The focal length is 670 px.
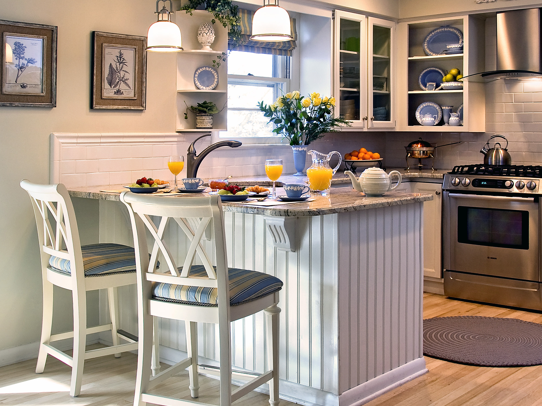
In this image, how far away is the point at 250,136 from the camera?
5.19 meters

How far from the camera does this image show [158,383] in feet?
9.07

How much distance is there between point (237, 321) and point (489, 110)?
3.33 meters

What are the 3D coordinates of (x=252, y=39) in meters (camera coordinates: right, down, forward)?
(-0.10, -0.86, 3.51)

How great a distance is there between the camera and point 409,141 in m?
6.21

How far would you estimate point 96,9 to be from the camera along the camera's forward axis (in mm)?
3861

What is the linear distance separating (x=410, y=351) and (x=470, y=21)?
123 inches

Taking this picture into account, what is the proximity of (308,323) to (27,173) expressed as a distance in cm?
175

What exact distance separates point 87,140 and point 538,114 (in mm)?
3547

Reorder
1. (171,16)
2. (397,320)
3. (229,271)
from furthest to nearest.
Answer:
1. (171,16)
2. (397,320)
3. (229,271)

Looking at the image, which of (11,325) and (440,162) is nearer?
(11,325)

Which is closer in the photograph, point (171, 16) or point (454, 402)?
point (454, 402)

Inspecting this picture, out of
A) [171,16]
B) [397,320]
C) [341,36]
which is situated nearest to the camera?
[397,320]

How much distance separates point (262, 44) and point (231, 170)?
1.03 meters

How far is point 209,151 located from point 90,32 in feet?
3.17

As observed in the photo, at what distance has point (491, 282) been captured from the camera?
193 inches

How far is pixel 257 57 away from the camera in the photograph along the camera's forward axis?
5208 millimetres

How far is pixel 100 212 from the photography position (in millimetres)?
3960

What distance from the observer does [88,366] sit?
3535mm

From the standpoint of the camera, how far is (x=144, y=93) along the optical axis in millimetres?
4125

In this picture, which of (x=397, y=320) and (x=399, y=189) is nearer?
(x=397, y=320)

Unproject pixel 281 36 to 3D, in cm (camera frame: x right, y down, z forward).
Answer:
(5, -80, 321)

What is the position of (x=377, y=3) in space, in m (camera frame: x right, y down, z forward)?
(0.87, -1.63, 5.50)
